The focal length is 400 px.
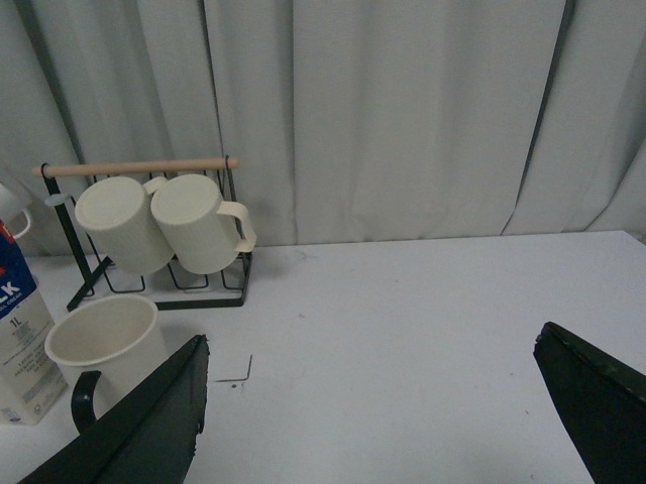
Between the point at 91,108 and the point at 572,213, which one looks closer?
the point at 91,108

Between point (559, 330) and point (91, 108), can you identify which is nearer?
point (559, 330)

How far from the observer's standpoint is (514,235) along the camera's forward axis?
66.5 cm

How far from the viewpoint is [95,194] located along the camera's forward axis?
0.435 m

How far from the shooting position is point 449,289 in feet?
1.780

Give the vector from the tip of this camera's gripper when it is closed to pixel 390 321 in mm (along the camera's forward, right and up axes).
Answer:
(393, 73, -69)

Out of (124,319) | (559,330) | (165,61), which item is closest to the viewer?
(559,330)

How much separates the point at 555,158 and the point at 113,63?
587 millimetres

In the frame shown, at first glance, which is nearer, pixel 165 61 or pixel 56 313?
pixel 165 61

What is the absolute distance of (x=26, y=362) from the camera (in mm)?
366

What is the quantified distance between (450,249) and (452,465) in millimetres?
359

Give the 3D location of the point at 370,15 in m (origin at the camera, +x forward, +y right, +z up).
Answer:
(0.452, 0.053, 0.262)

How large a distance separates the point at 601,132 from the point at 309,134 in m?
0.393

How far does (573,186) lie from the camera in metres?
0.593

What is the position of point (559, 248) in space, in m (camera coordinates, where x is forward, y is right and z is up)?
(0.628, 0.371, -0.003)

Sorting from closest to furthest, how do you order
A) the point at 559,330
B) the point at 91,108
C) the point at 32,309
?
the point at 559,330
the point at 32,309
the point at 91,108

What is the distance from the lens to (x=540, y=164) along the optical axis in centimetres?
56.7

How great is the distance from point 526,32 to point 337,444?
495 millimetres

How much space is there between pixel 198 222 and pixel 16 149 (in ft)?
1.004

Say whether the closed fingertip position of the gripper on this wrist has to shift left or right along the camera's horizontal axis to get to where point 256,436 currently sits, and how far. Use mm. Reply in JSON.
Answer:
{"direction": "left", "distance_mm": 69}

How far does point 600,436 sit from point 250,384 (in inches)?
14.72

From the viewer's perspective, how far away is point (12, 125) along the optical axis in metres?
0.503

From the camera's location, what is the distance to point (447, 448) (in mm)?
348

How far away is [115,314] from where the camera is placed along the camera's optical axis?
1.331 feet

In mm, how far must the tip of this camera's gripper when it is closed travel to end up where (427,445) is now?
305

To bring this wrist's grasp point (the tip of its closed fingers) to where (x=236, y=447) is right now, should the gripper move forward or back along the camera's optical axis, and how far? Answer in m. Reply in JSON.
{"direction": "forward", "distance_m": 0.253}

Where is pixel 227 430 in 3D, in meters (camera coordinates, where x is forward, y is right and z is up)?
(0.369, -0.089, -0.169)
